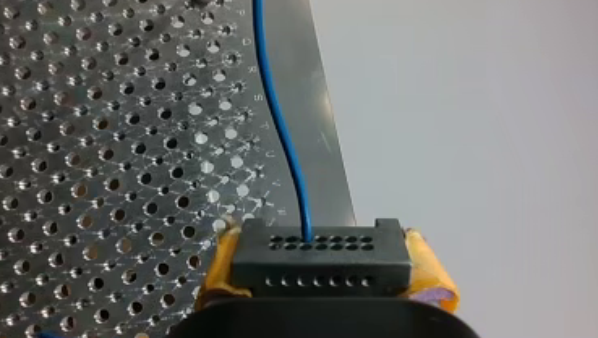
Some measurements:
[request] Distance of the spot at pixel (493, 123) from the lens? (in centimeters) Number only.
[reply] 36.2
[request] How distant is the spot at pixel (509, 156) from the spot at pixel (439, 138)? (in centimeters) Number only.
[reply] 5.6
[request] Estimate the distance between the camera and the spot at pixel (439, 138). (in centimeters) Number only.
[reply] 35.5
